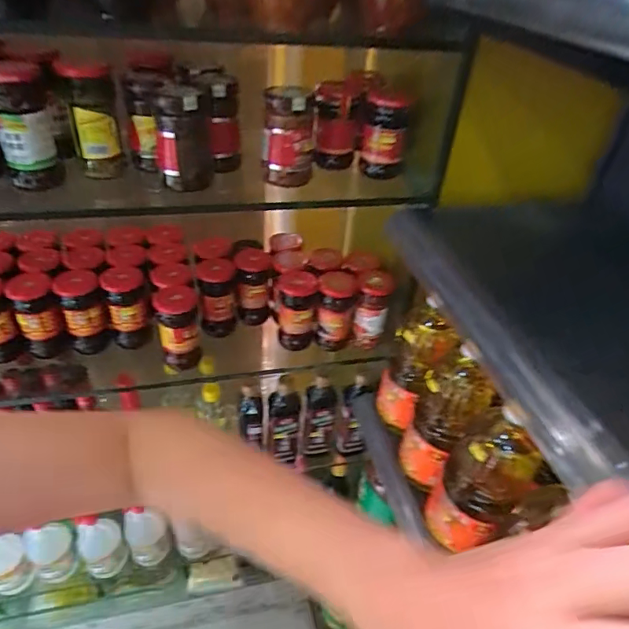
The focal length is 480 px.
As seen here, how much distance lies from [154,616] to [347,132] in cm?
142.3

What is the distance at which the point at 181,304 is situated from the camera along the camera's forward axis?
0.747m

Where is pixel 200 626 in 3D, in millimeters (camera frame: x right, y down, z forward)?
(-361, 984, 1500)

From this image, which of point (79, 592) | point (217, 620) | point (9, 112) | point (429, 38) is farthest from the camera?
point (217, 620)

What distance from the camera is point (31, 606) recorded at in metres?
1.183

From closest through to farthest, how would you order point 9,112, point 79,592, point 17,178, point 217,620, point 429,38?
point 9,112 → point 17,178 → point 429,38 → point 79,592 → point 217,620

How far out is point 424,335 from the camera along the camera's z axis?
74.8cm

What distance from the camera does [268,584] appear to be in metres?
1.420

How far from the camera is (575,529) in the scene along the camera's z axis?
186 millimetres

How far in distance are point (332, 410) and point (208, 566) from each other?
2.054ft

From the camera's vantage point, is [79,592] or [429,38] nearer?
[429,38]

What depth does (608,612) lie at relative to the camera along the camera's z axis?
0.520ft

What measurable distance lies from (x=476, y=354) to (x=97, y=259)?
649mm

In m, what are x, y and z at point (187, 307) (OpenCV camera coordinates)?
(-0.201, -0.012, 0.753)

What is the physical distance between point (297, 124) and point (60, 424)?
483mm

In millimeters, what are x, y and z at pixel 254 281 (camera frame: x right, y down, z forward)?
(-107, -58, 847)

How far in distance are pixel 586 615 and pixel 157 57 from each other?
67.3 centimetres

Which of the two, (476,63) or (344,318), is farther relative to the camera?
(344,318)

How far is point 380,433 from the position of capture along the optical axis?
913mm

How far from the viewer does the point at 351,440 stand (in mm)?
1042

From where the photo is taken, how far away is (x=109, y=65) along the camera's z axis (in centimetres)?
61.8

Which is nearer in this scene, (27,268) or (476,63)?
(476,63)

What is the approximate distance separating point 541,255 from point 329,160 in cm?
40.3
